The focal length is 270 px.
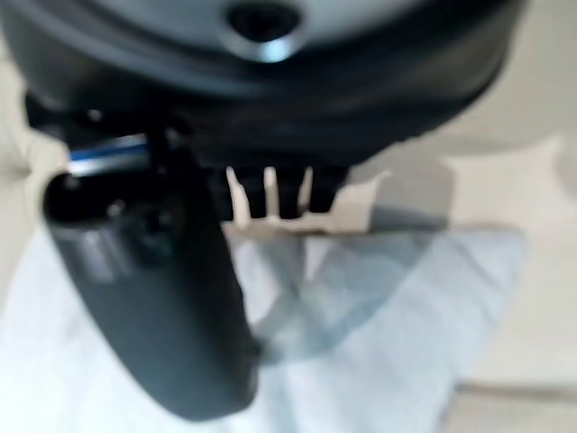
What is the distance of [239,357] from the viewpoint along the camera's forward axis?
0.08 m

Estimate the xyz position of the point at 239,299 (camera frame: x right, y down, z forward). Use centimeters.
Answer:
(-1.3, 2.1, 7.6)

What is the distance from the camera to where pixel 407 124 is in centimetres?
6.3

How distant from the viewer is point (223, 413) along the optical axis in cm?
8.1

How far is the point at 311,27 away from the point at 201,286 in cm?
5.5

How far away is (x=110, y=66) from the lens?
0.04m

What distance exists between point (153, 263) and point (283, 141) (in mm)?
39

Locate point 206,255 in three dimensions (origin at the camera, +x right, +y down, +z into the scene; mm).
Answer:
(-18, 7, 61)

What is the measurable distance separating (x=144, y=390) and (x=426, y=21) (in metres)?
0.10

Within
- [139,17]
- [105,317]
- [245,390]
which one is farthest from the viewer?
[245,390]

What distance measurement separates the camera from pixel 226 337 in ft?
0.23

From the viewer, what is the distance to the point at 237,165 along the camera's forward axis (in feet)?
0.26

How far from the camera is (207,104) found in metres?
0.05

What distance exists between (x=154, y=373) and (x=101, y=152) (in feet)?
0.18

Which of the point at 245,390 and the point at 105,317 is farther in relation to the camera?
the point at 245,390

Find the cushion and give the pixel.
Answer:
(406,326)

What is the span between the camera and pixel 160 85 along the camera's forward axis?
47 mm

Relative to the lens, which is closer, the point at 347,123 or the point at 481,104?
the point at 347,123
